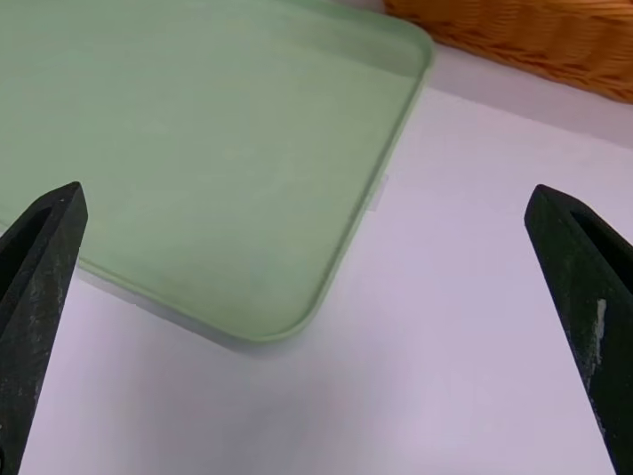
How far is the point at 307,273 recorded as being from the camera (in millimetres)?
325

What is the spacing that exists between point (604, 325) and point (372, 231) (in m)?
0.25

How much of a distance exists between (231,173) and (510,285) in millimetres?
174

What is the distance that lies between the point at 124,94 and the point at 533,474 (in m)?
0.33

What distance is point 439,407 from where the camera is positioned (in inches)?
11.56

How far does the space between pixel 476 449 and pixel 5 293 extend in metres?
0.26

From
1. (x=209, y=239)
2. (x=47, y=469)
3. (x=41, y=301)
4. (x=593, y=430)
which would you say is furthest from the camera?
(x=209, y=239)

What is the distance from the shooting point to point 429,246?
0.34 meters

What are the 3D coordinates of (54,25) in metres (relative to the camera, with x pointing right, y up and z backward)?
(-0.201, 0.163, -0.420)

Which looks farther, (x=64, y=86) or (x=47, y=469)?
(x=64, y=86)

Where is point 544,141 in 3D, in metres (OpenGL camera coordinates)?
(0.144, 0.061, -0.383)

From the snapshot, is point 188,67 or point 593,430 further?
point 188,67

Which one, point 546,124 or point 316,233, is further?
point 546,124

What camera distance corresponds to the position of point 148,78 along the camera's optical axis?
39.5 cm

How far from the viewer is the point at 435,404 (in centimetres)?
29.4

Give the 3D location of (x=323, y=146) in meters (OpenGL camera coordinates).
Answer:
(0.003, 0.058, -0.371)

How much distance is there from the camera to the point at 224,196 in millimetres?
348

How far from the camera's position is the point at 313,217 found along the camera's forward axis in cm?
34.4

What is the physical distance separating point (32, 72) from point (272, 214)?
0.699 ft

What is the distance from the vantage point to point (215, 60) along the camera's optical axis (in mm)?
407

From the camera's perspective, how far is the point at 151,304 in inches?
12.20

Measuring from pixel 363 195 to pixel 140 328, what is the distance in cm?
15.2

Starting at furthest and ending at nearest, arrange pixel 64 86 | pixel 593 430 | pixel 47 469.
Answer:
pixel 64 86, pixel 593 430, pixel 47 469
